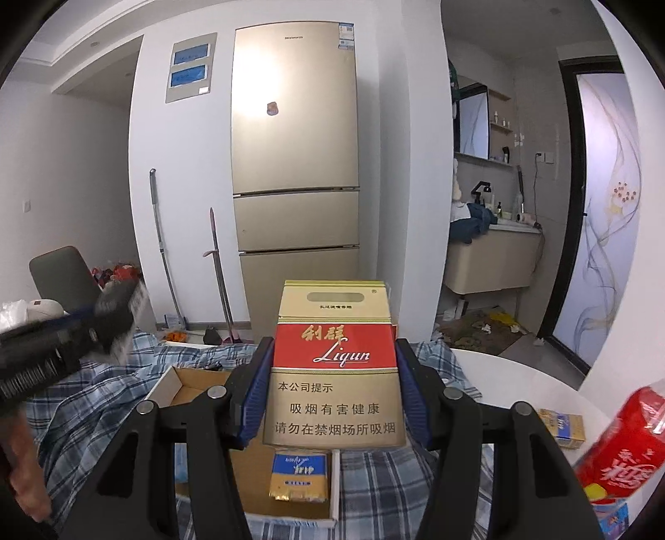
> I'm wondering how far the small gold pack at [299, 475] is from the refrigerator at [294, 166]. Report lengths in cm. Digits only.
98.8
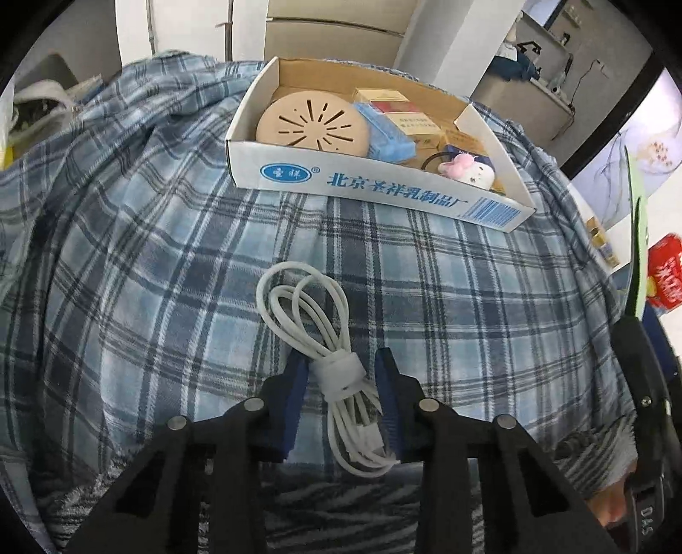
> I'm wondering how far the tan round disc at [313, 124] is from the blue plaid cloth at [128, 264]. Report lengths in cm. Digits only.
15.2
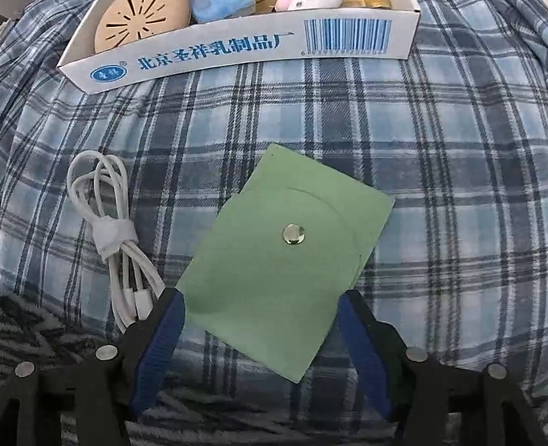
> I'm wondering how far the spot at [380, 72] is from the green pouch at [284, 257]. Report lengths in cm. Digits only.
12.4
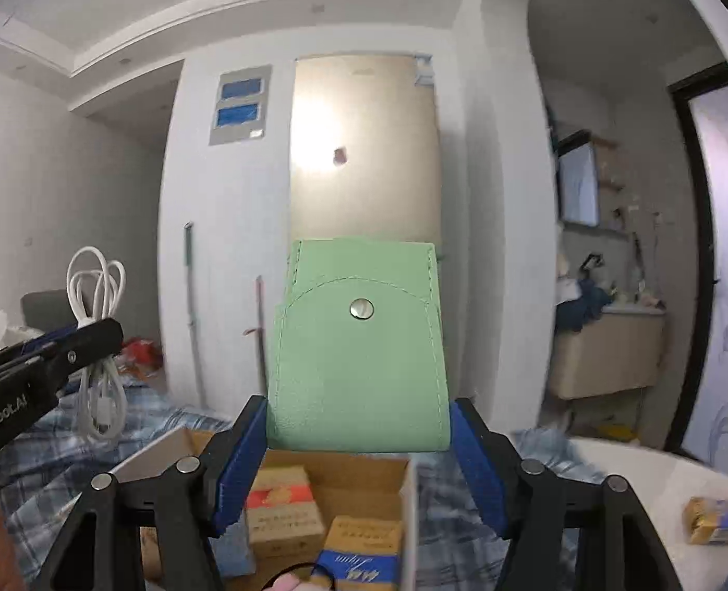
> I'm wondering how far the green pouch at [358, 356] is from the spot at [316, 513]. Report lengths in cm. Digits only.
16.0
